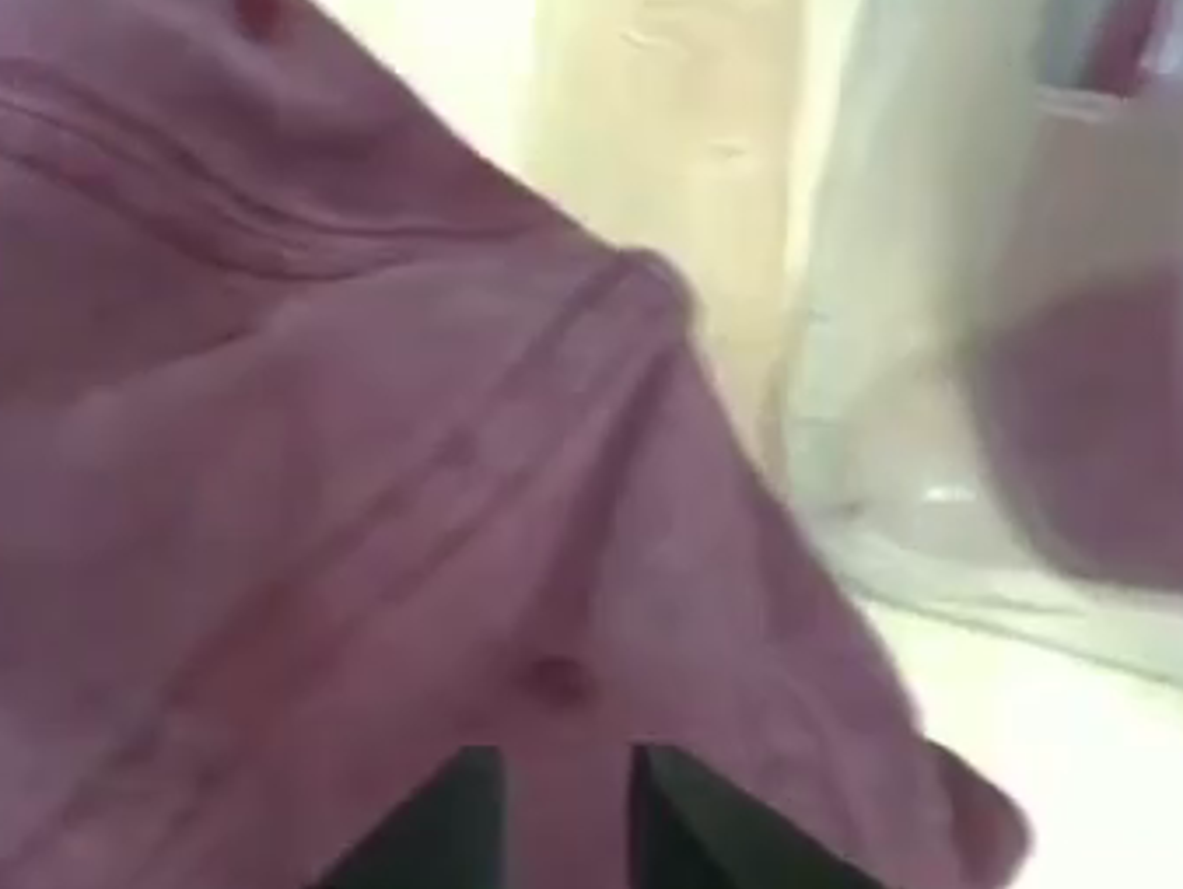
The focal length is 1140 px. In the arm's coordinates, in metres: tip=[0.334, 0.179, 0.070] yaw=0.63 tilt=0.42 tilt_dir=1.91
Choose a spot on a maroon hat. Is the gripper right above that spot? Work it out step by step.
Maroon hat: at (246, 502)
Where the gripper would land: (468, 746)
Offset right in the picture ≈ -0.035 m
Offset up in the picture ≈ 0.038 m
Picture right, in the arm's axes = (cos(yaw), sin(yaw)) = (cos(0.63), sin(0.63)) = (0.808, 0.589)
Picture up, in the arm's axes = (-sin(yaw), cos(yaw)) = (-0.589, 0.808)
Move = offset right × picture right + offset up × picture up = -0.035 × (0.808, 0.589) + 0.038 × (-0.589, 0.808) = (-0.051, 0.010) m
Goal = tip + move = (0.334, 0.179) + (-0.051, 0.010) = (0.283, 0.189) m
Distance to move = √((-0.051)² + 0.010²) = 0.052 m
Lined up (within 0.02 m)? 0.052 ≥ 0.02, so no
